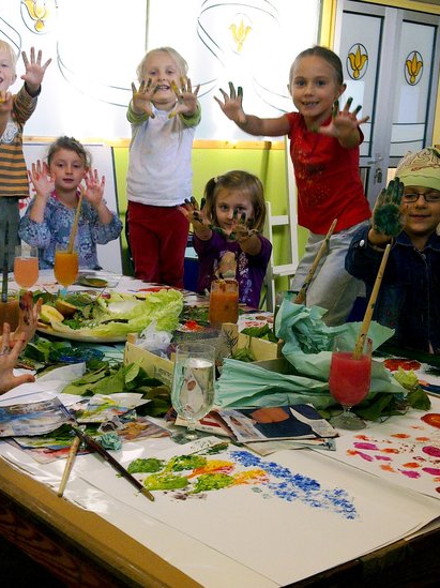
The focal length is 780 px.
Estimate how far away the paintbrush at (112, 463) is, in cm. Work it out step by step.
Edges: (71, 426), (155, 499)
True size across the line of sight ~ 18.7 cm
Size in the image = sqrt((155 - 71)**2 + (499 - 426)**2) = 111 px
Depth = focal length * true size / size in the image = 780 * 18.7 / 111 = 131.4 cm
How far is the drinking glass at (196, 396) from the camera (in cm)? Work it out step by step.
Edges: (196, 341), (189, 439)
True size across the line of sight ~ 18.5 cm
Size in the image = sqrt((196 - 189)**2 + (439 - 341)**2) = 98 px
Depth = focal length * true size / size in the image = 780 * 18.5 / 98 = 147.2 cm
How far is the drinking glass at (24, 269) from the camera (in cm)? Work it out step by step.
Edges: (26, 243), (26, 290)
True size across the line of sight ~ 15.4 cm
Size in the image = 290 - 243 = 47 px
Depth = focal length * true size / size in the image = 780 * 15.4 / 47 = 255.6 cm
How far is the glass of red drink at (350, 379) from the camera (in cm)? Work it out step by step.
Edges: (357, 340), (351, 430)
True size across the line of sight ~ 17.7 cm
Size in the image = sqrt((357 - 351)**2 + (430 - 340)**2) = 90 px
Depth = focal length * true size / size in the image = 780 * 17.7 / 90 = 153.4 cm
